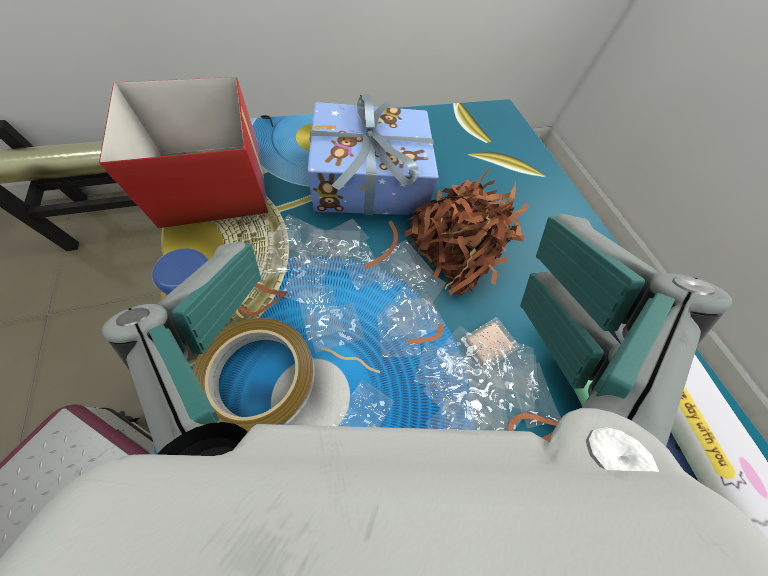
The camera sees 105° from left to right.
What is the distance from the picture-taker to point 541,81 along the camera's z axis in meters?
1.390

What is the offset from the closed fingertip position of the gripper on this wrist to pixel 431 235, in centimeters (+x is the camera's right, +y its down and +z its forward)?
(5.3, -5.2, 22.8)

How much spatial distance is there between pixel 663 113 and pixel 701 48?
7.82 inches

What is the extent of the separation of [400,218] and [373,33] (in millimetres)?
1016

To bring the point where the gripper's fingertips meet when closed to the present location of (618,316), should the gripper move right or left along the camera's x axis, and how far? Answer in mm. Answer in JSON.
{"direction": "right", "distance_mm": 62}

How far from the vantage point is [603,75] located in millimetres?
1341

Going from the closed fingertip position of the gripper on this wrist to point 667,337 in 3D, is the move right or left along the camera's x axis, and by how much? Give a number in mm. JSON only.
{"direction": "right", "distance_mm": 52}

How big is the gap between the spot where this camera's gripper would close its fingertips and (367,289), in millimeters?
226

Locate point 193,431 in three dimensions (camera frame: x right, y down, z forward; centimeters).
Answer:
(-3.3, 2.5, 5.2)

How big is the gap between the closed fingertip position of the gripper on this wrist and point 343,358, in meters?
0.208

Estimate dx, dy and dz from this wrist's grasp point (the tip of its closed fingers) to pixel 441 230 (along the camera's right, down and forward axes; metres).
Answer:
(0.065, -0.057, 0.222)

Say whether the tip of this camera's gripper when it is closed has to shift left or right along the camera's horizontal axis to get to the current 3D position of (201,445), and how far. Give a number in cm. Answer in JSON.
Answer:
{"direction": "left", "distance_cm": 3.6}

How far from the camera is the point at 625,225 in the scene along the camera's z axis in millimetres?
1369

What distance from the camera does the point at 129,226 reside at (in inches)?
47.33

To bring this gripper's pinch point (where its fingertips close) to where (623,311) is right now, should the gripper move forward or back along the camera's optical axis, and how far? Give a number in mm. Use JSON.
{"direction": "back", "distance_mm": 48}

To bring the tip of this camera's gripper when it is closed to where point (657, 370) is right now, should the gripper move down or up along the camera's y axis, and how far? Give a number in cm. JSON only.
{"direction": "down", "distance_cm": 2.6}

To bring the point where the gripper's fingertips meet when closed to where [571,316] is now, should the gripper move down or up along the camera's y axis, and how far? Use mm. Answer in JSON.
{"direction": "down", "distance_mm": 21}

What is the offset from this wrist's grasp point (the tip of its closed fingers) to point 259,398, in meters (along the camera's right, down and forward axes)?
(-0.125, 0.119, 0.158)

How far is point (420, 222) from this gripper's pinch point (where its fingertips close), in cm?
26.4

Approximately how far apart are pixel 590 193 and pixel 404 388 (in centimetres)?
167.9
